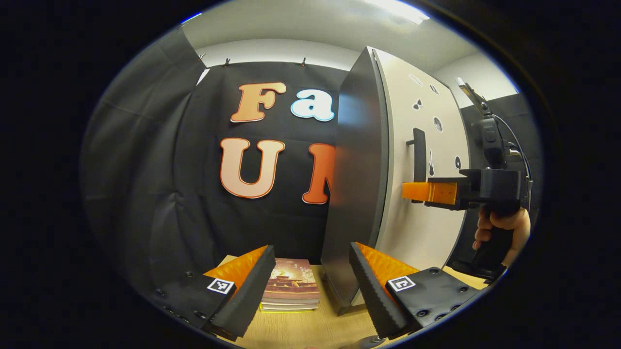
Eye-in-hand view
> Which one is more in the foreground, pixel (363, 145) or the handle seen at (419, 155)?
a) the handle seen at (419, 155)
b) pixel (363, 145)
a
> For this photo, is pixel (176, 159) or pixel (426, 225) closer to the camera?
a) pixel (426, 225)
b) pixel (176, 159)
a
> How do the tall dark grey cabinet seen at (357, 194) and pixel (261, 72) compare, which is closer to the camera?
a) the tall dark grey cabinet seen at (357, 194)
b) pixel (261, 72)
a
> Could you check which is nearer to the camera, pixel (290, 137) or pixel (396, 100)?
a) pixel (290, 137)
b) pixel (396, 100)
b
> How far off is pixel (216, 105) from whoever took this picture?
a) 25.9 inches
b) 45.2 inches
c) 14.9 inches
a
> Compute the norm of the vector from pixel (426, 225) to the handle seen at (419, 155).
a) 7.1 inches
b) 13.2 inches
a
